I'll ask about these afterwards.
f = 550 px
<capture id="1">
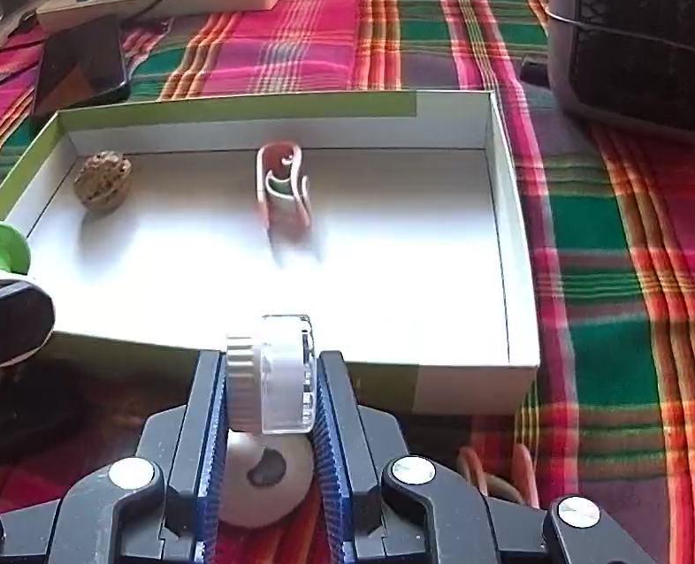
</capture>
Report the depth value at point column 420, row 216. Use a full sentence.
The camera's distance to point column 420, row 216 comes out to 9.6 inches.
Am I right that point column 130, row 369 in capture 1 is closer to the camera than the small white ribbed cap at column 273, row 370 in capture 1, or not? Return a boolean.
false
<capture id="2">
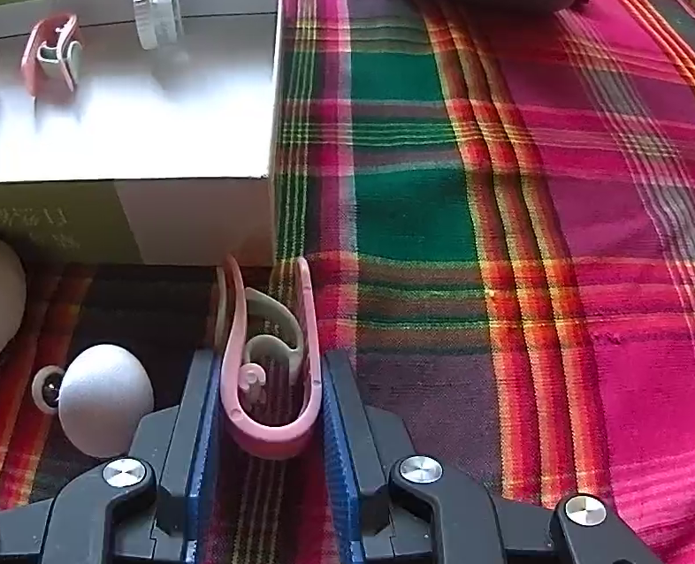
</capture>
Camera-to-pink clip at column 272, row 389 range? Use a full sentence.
The distance between the lens and the pink clip at column 272, row 389 is 4.6 inches.
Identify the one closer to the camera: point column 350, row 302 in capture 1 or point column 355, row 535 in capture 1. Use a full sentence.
Looking at point column 350, row 302 in capture 1 and point column 355, row 535 in capture 1, what sits nearer the lens is point column 355, row 535 in capture 1.
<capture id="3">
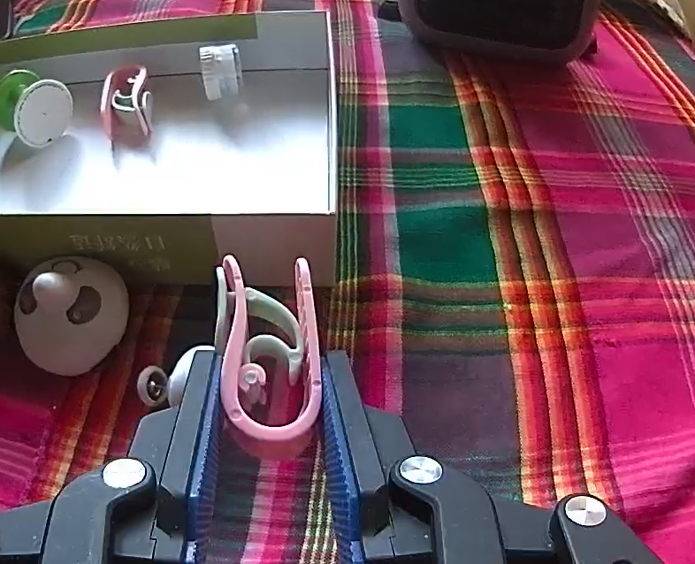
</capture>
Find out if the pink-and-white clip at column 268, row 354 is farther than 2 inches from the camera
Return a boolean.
true
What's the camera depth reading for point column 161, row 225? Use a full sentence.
In this image, the depth of point column 161, row 225 is roughly 6.3 inches.
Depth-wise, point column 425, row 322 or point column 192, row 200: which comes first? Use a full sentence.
Of the two, point column 425, row 322 and point column 192, row 200, the one nearest the camera is point column 425, row 322.
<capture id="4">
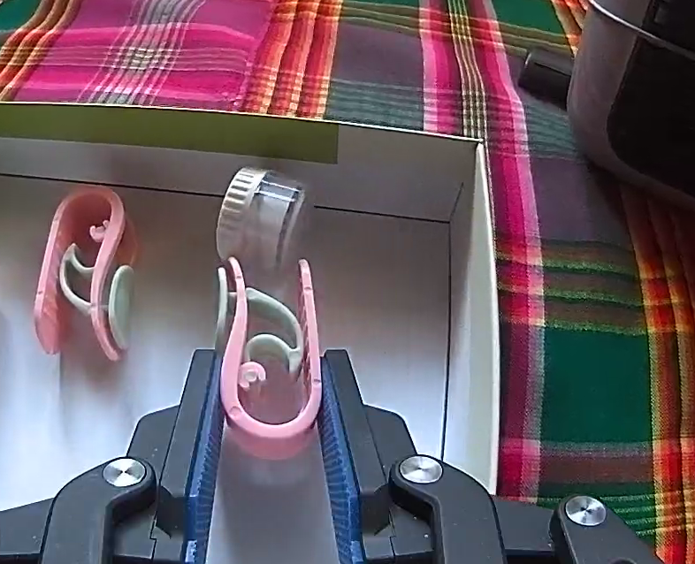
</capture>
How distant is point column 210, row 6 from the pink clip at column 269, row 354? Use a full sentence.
Taking depth into account, the pink clip at column 269, row 354 and point column 210, row 6 are 7.2 inches apart.
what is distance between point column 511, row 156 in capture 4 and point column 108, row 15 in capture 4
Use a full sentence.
From point column 511, row 156 in capture 4 to point column 108, row 15 in capture 4 it is 7.5 inches.
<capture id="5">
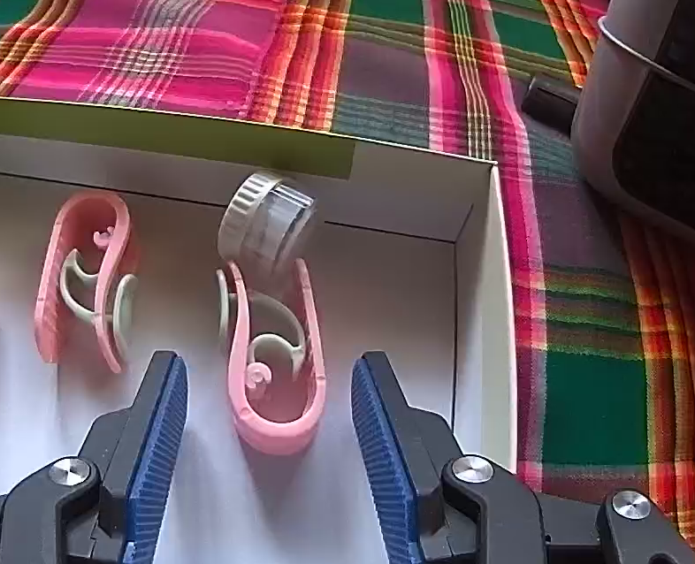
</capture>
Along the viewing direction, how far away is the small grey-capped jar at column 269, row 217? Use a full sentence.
As far as I can tell, the small grey-capped jar at column 269, row 217 is 5.1 inches from the camera.
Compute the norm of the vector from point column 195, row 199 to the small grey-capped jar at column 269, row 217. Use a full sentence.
The direct distance between point column 195, row 199 and the small grey-capped jar at column 269, row 217 works out to 1.5 inches.
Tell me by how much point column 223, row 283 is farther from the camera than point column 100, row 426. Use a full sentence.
How much farther point column 223, row 283 is than point column 100, row 426 from the camera: 1.6 inches.
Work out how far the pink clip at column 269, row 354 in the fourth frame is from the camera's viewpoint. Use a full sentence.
The camera is separated from the pink clip at column 269, row 354 in the fourth frame by 4.7 inches.
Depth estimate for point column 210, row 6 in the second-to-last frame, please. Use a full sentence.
The camera depth at point column 210, row 6 in the second-to-last frame is 8.8 inches.
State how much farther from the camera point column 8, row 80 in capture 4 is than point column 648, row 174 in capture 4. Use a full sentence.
The depth gap between point column 648, row 174 in capture 4 and the farther point column 8, row 80 in capture 4 is 1.2 inches.
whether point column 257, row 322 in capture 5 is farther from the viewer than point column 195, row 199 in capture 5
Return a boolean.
false
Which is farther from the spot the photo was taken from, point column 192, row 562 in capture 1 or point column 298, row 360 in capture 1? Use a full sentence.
Between point column 298, row 360 in capture 1 and point column 192, row 562 in capture 1, the one that lies farther from the camera is point column 298, row 360 in capture 1.
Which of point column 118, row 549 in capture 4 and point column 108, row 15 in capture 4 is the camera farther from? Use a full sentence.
Of point column 118, row 549 in capture 4 and point column 108, row 15 in capture 4, the more distant from the viewpoint is point column 108, row 15 in capture 4.
